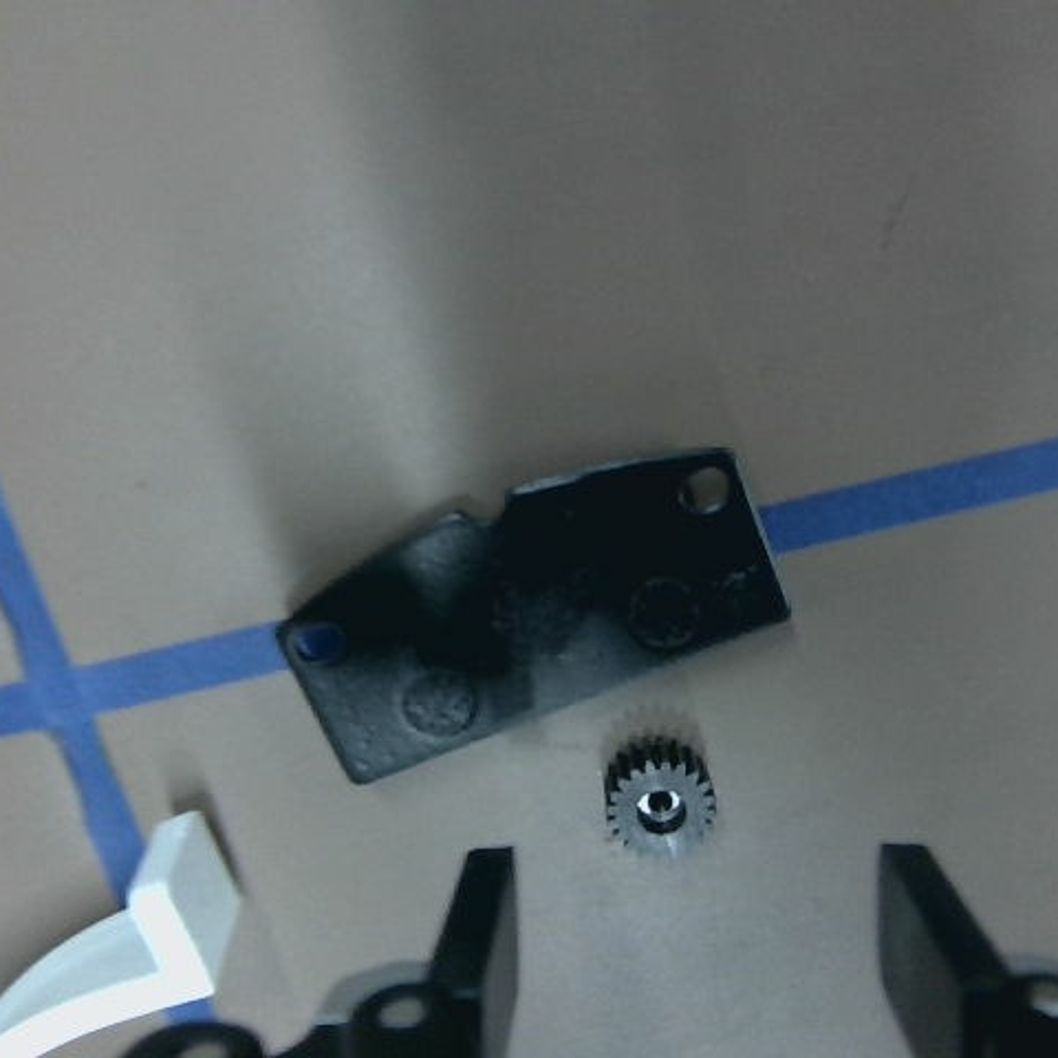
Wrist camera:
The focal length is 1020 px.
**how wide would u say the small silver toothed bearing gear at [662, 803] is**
Just about 2.1 cm.

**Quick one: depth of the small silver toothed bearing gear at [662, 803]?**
Depth: 20.1 cm.

